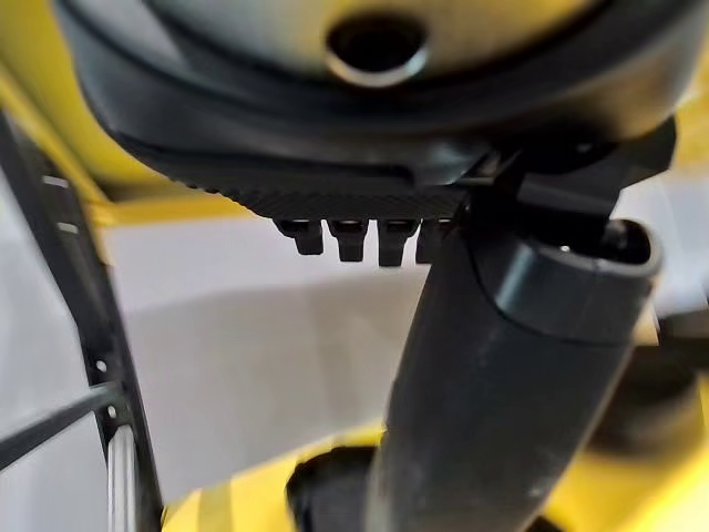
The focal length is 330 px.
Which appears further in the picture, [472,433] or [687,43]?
[472,433]

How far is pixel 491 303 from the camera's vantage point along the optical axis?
0.221 ft

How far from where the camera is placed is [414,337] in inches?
3.47

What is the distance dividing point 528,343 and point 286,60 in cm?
6.5

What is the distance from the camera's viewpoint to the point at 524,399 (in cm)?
7.0

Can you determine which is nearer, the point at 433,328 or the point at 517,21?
the point at 517,21

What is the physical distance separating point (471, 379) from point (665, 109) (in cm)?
5.9

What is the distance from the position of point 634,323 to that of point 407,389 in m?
0.052

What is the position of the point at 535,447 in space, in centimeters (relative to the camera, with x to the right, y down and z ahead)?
(3.7, 3.7, 7.5)

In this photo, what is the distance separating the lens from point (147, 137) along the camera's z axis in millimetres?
58

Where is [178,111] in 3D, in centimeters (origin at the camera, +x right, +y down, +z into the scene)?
(-3.1, -2.7, 5.4)

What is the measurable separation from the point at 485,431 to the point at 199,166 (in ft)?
0.264

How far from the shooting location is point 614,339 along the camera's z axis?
0.064 metres

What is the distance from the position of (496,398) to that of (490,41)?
0.210 feet

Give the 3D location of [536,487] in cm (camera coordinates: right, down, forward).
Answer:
(3.9, 4.9, 8.0)

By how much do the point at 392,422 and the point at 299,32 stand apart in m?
0.089

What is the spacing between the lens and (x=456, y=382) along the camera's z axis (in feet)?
0.244

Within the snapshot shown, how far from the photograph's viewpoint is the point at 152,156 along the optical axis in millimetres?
62

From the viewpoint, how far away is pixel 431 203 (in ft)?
0.258

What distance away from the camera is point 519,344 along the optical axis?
6.7cm
